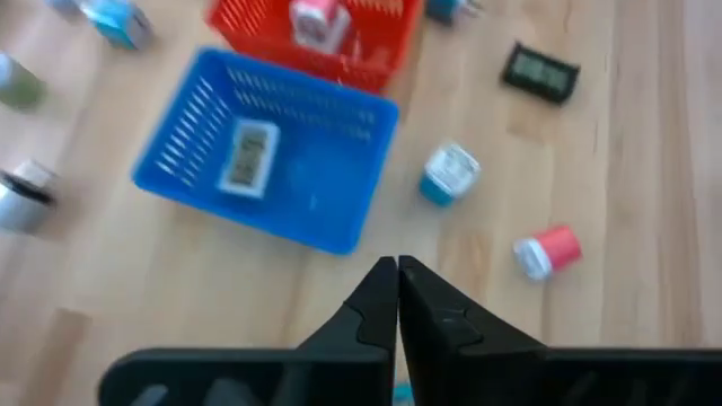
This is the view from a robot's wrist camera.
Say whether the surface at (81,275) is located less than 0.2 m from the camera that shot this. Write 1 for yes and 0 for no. 0
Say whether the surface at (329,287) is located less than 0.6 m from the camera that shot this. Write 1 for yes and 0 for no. 1
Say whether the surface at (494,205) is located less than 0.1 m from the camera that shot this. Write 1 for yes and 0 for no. 0
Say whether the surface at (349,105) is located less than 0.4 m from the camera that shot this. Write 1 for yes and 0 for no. 1
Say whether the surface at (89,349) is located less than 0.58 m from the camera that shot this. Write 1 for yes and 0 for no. 1
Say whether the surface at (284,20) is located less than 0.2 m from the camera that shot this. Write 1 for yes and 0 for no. 0
